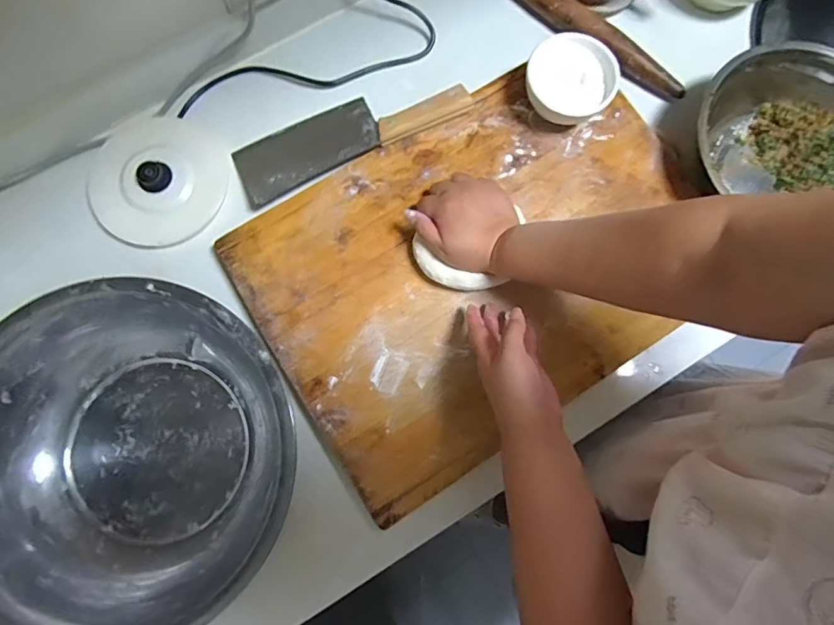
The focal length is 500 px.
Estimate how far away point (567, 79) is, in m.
0.538
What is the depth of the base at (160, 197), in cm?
56.1
